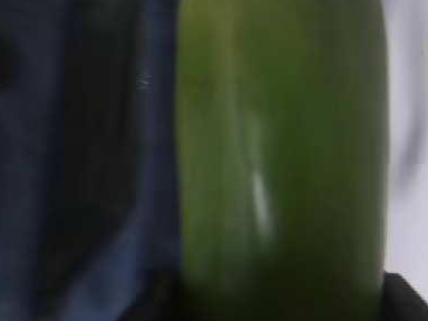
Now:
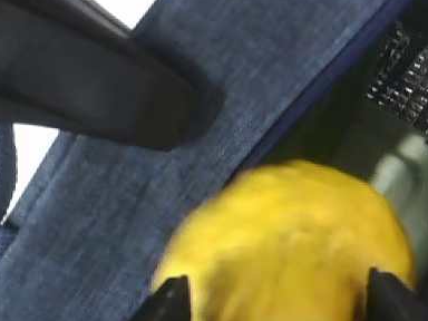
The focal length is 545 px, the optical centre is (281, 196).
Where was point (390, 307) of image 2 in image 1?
on the gripper
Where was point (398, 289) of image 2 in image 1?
on the gripper
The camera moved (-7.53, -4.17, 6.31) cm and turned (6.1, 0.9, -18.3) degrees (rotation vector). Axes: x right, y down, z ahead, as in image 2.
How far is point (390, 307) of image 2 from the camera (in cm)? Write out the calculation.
Same point in image 1: it moves with the camera, so can't triangulate
Estimated depth ≈ 10.1 cm
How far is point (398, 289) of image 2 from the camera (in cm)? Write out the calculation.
Same point in image 1: it moves with the camera, so can't triangulate
Estimated depth ≈ 10.7 cm
